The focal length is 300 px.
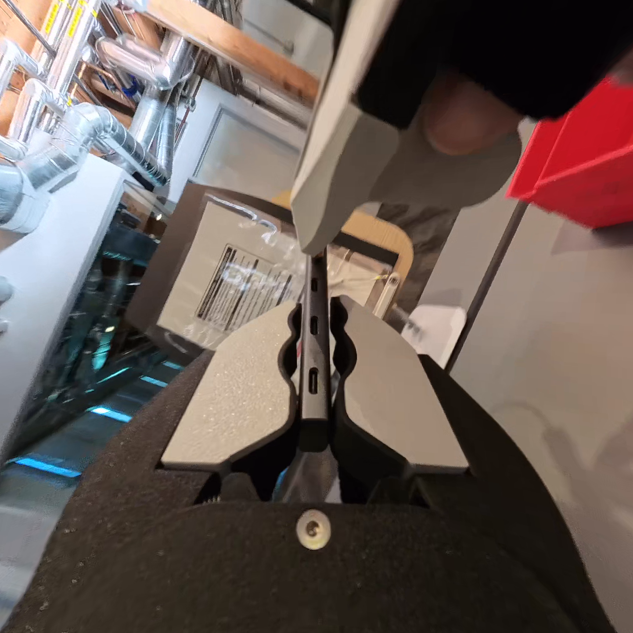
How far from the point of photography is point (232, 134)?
3.819 m

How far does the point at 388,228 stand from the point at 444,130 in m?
0.376

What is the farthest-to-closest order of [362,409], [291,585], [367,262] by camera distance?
[367,262]
[362,409]
[291,585]

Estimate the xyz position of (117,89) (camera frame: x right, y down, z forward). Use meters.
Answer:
(-1.966, -2.256, 2.993)

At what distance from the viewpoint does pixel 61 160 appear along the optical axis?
7.106 feet

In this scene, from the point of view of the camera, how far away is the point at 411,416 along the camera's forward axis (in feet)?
0.240

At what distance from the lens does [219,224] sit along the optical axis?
45.6 cm

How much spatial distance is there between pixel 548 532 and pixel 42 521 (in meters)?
3.605

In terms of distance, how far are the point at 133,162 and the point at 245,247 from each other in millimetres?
3056

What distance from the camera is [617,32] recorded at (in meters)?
0.054

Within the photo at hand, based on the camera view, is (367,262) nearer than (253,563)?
No

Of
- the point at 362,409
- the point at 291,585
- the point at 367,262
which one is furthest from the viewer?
the point at 367,262

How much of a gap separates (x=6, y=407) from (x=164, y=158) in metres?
2.669

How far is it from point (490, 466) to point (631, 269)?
33.6 cm

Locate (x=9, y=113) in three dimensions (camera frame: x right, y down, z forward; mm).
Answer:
(-2313, -1532, 2279)

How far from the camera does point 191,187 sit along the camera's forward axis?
562 mm

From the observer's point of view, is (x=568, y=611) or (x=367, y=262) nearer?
(x=568, y=611)

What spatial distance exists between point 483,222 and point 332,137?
53.9cm

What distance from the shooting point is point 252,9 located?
424.5 cm

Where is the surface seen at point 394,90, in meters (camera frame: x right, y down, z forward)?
(0.016, -0.046, 0.061)

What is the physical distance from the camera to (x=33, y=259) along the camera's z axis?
2.356 m

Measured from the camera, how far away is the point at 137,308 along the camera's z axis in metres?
0.552

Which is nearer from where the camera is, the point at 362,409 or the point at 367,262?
the point at 362,409
